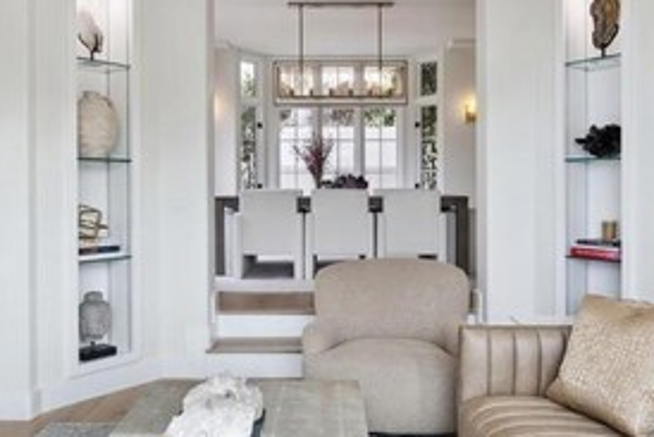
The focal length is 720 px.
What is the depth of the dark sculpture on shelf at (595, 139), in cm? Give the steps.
Endpoints: (574, 141), (622, 141)
Real span ≈ 28.4 cm
Span in pixels = 622 − 574 = 48 px
Depth = focal length × real span / span in pixels = 720 × 28.4 / 48 = 426.0 cm
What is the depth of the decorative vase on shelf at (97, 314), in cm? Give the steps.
Endpoints: (95, 290), (94, 345)
Real span ≈ 33.0 cm
Span in pixels = √((95 − 94)² + (345 − 290)²) = 55 px
Depth = focal length × real span / span in pixels = 720 × 33.0 / 55 = 432.0 cm
